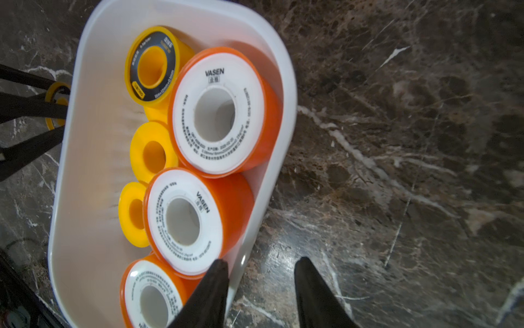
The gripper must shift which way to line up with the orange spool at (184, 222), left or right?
Left
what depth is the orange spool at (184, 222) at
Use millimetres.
133 mm
